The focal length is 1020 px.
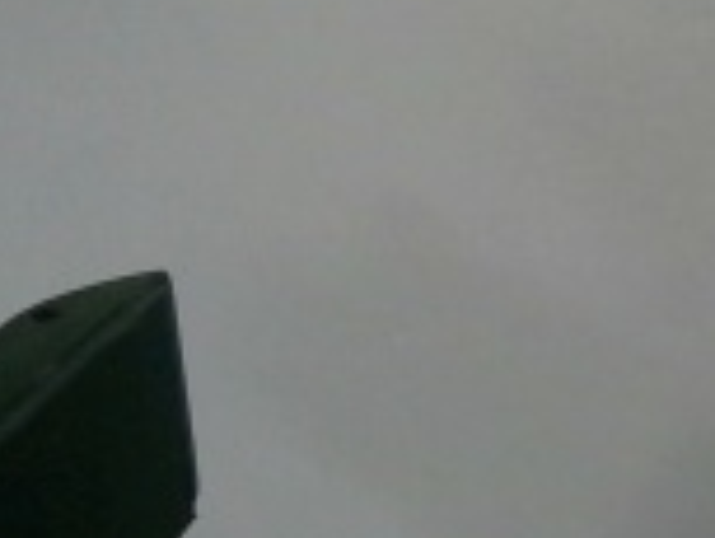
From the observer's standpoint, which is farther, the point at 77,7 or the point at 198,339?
the point at 77,7

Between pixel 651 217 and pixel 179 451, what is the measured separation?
100 mm

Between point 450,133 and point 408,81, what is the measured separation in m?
0.015

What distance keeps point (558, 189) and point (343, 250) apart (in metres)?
0.038

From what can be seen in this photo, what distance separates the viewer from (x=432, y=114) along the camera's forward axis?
0.187m

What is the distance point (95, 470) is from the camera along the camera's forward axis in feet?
0.266

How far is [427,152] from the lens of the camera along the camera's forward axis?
18.4 centimetres

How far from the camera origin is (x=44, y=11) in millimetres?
222

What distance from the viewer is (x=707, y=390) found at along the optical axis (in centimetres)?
15.2

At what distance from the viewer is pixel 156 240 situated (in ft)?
0.627

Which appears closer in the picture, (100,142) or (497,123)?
(497,123)

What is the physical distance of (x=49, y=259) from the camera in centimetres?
19.5

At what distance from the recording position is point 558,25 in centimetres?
18.8

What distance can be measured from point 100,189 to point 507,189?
7.5cm

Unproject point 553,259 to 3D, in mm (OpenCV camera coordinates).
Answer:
(33, -2, 168)

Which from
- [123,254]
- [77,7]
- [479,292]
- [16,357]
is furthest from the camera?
[77,7]

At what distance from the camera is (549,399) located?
158mm

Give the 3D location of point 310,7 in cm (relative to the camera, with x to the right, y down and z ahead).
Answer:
(-0.8, -5.1, 20.5)

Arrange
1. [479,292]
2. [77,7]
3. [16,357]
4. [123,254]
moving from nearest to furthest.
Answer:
[16,357] → [479,292] → [123,254] → [77,7]

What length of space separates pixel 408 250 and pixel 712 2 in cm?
7.4

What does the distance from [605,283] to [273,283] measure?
57mm

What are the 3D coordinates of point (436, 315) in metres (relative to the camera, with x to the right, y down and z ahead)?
(0.014, 0.008, 0.170)
